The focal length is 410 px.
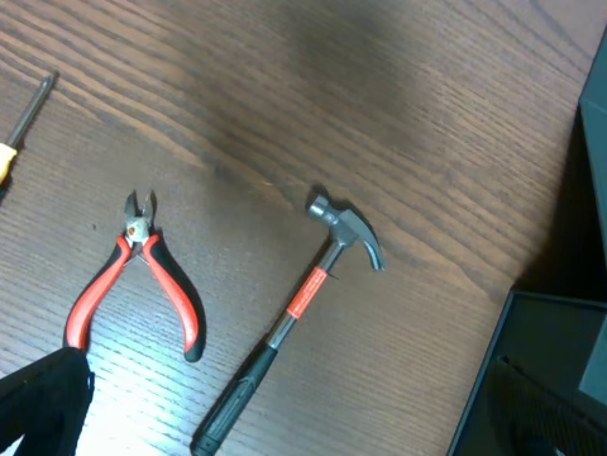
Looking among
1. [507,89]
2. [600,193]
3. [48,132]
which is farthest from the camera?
[507,89]

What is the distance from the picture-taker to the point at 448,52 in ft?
1.019

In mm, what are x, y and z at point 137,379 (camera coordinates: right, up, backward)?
(-105, -95, -254)

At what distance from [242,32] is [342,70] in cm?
7.4

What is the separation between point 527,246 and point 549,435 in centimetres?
27.5

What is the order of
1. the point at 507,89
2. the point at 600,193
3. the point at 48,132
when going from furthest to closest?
the point at 507,89
the point at 600,193
the point at 48,132

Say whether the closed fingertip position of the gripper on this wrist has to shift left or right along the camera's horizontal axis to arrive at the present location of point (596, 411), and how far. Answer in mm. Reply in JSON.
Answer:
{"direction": "right", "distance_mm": 52}

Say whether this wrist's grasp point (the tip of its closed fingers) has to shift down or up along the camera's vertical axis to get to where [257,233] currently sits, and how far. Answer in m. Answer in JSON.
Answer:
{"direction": "up", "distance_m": 0.030}

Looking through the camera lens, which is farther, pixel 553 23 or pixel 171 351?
pixel 553 23

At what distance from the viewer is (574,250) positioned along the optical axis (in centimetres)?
32.8

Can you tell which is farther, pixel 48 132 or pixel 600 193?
pixel 600 193

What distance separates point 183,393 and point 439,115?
0.263 meters

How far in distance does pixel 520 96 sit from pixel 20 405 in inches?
14.15

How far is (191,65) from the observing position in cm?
26.9

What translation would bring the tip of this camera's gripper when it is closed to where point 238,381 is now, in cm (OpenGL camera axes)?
(-3.8, -6.5, -16.8)

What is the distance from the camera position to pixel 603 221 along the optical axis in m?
0.269

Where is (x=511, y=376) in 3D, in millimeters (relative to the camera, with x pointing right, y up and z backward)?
(44, -31, -88)

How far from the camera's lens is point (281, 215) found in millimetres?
278

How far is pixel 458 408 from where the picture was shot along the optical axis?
0.301m

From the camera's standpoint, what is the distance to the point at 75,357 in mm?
87

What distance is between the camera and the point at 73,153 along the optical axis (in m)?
0.251

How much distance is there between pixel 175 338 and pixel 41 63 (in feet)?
0.629

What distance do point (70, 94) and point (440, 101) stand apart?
255 millimetres

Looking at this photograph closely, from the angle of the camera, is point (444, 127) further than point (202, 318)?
Yes

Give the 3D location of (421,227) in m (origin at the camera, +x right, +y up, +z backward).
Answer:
(0.085, 0.000, -0.300)

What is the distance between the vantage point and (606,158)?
31.2cm

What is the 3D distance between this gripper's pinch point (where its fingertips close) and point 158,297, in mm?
187
